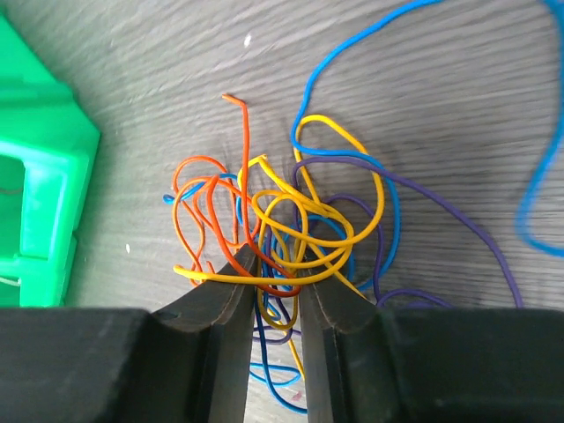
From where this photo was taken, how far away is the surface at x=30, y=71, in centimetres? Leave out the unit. 21.1
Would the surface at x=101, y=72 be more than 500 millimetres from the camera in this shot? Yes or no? no
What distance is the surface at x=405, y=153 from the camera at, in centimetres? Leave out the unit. 11.3
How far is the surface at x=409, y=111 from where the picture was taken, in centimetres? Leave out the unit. 10.8
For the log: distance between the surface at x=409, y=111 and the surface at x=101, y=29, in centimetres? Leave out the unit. 16.8
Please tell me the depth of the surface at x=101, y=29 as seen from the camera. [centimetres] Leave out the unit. 18.2
